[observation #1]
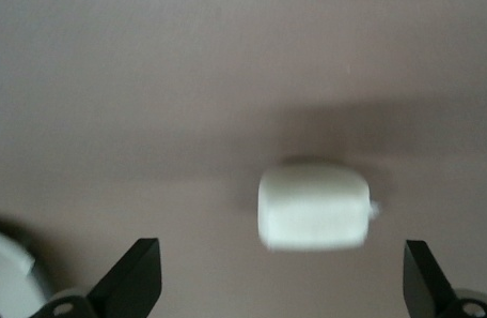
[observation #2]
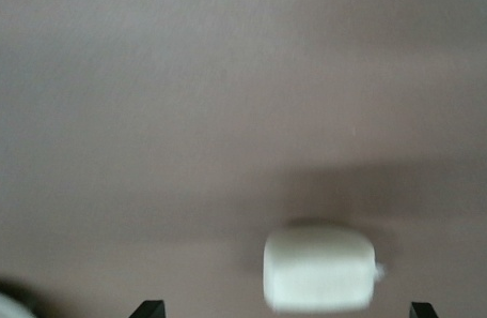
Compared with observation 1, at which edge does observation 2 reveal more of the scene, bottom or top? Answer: top
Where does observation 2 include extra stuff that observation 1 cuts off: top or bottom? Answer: top
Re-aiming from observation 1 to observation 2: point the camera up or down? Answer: up
